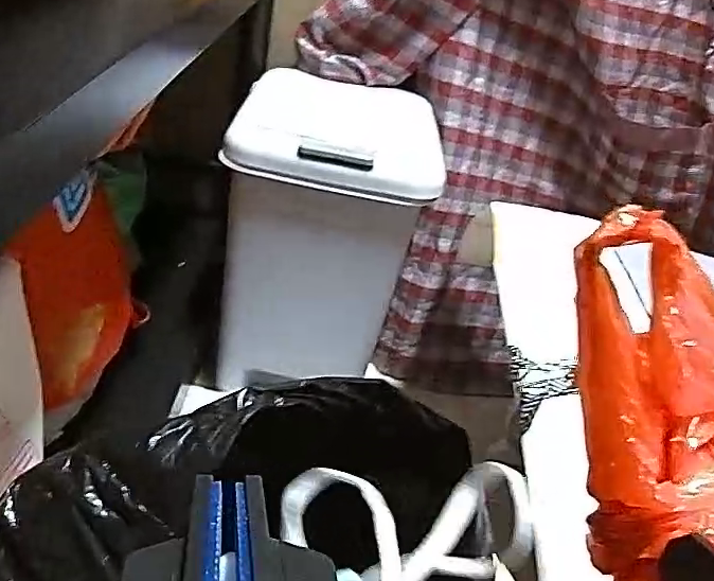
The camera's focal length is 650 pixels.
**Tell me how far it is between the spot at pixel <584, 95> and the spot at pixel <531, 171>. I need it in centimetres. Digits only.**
11.9

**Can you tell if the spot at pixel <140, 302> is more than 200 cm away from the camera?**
No.

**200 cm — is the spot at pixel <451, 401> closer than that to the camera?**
Yes.

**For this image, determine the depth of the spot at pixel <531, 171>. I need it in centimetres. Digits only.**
78.6

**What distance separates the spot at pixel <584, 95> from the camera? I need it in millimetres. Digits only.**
718

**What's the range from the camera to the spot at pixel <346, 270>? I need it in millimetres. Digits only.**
606

